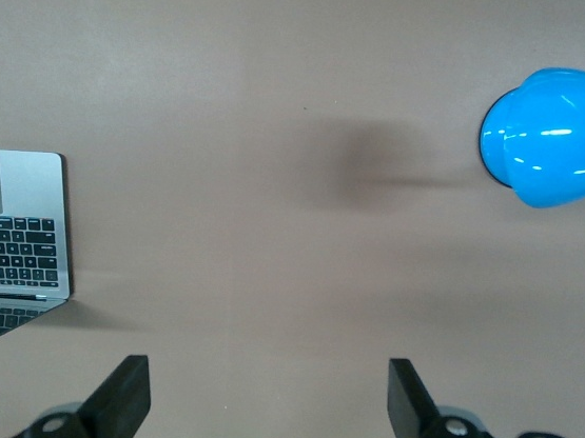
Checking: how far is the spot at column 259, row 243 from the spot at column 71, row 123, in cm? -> It comes to 30.4 centimetres.
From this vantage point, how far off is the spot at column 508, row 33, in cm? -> Approximately 52.6 centimetres.
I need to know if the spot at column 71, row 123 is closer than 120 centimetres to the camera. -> yes
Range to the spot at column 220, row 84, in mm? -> 543 millimetres or so.
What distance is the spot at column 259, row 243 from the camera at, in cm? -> Maybe 58.4 centimetres.
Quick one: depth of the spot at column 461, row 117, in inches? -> It's about 21.6 inches away.
